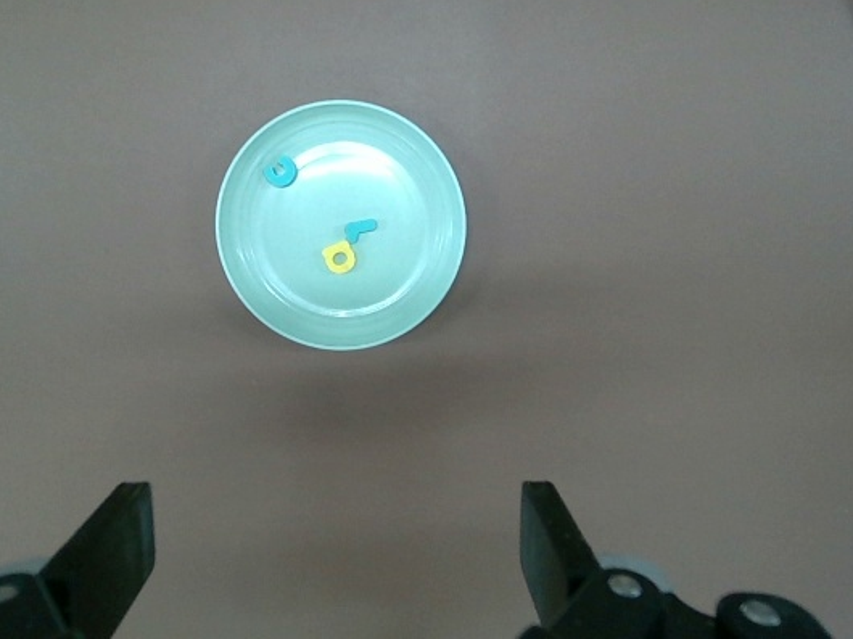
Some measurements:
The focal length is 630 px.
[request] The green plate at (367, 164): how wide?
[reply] Somewhere near 0.197 m.
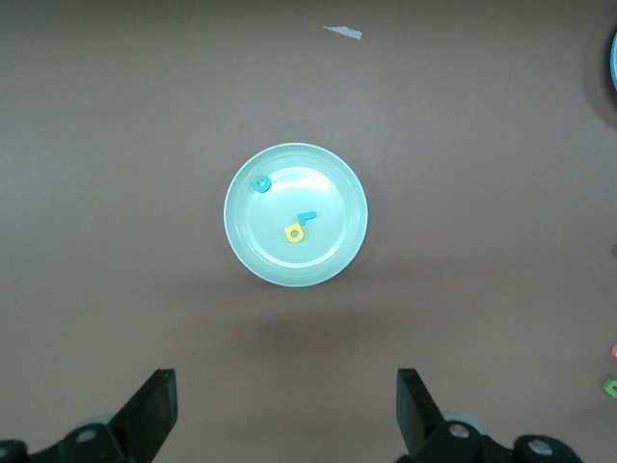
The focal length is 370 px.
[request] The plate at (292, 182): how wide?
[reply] Somewhere near 0.198 m.
